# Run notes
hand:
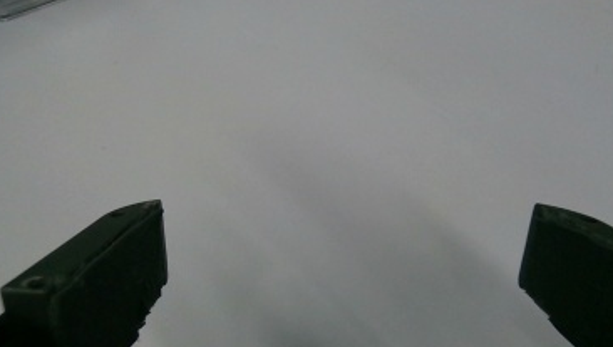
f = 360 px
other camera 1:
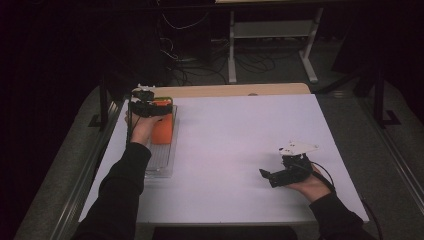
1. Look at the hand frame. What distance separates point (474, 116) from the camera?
approx. 197 mm
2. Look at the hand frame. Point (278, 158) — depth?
approx. 183 mm
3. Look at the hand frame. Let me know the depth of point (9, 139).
approx. 194 mm
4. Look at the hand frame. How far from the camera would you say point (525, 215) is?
approx. 161 mm
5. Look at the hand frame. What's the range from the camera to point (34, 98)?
approx. 213 mm
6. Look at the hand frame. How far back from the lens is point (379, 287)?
approx. 144 mm
